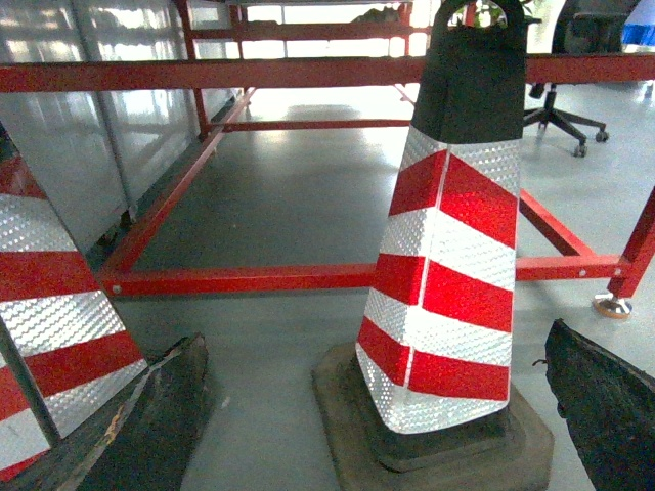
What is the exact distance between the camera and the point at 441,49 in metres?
0.445

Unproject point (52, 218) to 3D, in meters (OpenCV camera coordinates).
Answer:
(-0.361, -0.047, 0.524)

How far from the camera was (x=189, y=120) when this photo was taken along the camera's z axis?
1973 mm

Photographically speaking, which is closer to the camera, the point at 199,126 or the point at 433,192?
the point at 433,192

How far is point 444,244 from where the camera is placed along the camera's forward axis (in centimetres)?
49.4

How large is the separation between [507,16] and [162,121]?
4.885 feet

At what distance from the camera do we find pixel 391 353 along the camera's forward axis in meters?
0.595

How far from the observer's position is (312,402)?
770mm

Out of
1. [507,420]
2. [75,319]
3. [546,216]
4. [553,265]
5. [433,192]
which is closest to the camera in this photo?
[433,192]

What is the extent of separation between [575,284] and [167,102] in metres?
1.589

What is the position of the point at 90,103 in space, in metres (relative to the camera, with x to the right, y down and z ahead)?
(-0.654, -0.404, 1.094)

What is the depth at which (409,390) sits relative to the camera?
0.578 metres

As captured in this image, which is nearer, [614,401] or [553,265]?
[614,401]

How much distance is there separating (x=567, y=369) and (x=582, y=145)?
2.320 meters

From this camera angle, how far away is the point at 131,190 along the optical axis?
1.321 m

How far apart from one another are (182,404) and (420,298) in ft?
1.505

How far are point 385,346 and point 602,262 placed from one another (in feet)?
2.040

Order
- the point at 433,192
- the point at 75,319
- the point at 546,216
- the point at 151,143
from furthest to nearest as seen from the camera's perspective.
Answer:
the point at 151,143 > the point at 546,216 > the point at 75,319 > the point at 433,192

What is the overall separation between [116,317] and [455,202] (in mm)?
498

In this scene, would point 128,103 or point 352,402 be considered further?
point 128,103

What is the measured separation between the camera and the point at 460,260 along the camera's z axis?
0.507 m

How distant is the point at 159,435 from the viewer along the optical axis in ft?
0.253

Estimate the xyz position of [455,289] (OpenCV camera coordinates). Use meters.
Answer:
(0.150, 0.044, 0.524)
